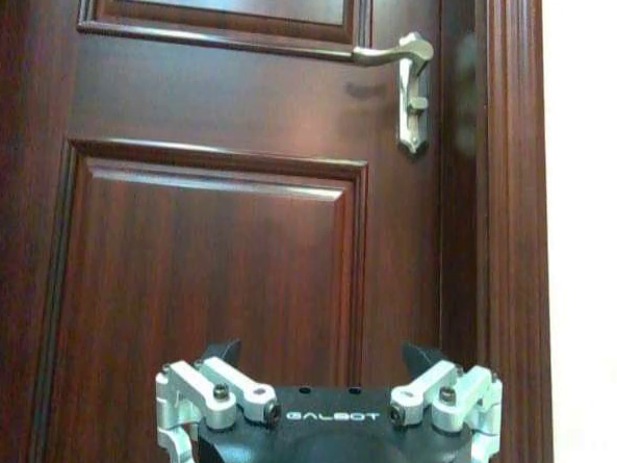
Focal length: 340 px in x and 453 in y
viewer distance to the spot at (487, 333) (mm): 402
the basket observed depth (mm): No basket in view.
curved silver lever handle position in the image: (406, 86)
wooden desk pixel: No wooden desk in this image.
